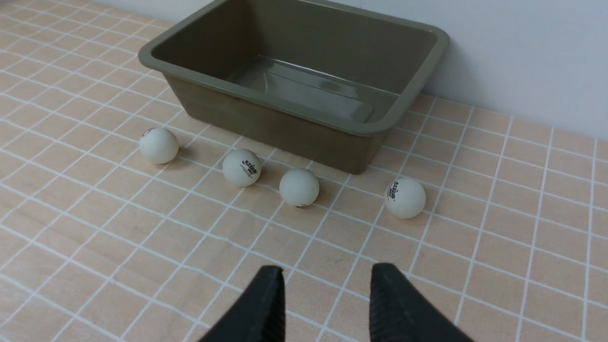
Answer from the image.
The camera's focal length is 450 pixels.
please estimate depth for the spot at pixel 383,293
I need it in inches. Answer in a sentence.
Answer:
From the viewpoint of this photo, the spot at pixel 383,293 is 3.8 inches away.
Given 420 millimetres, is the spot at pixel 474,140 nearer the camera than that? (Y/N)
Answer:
N
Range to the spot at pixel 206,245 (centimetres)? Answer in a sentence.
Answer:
The spot at pixel 206,245 sits 43.1 centimetres from the camera.
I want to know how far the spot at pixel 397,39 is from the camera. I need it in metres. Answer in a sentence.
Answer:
Seen from the camera, the spot at pixel 397,39 lies at a depth of 0.561 metres.
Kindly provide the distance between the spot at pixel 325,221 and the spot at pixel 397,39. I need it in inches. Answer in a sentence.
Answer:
The spot at pixel 397,39 lies at a distance from the spot at pixel 325,221 of about 10.2 inches.
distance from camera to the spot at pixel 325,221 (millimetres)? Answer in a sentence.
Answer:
The range from the camera to the spot at pixel 325,221 is 450 millimetres.
